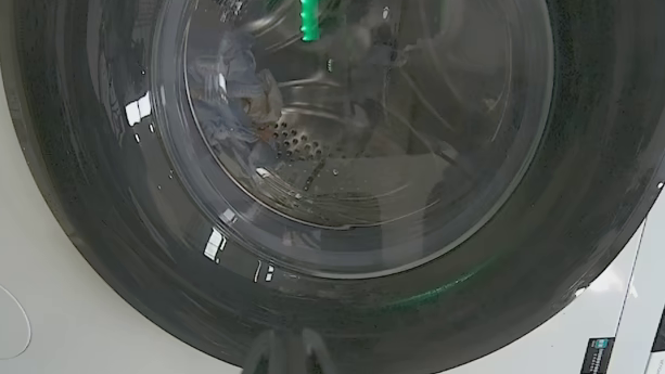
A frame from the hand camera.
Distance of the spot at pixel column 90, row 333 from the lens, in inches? 19.1
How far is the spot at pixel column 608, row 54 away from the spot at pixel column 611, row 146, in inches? 2.3
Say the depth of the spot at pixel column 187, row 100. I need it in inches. 16.7
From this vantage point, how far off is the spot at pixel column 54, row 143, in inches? 14.7
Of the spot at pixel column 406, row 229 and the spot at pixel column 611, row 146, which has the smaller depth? spot at pixel column 611, row 146
